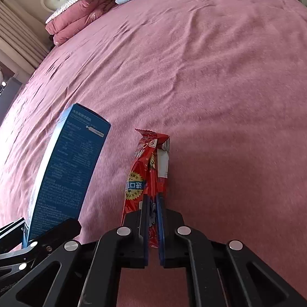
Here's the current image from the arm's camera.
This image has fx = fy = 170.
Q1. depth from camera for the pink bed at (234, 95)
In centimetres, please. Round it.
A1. 16

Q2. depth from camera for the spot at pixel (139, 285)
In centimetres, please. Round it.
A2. 12

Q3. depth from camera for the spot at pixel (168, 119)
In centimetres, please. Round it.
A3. 18

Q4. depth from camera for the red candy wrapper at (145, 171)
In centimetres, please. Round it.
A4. 13

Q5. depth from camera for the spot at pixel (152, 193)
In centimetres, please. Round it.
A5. 13

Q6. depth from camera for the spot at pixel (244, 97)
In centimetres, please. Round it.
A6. 15

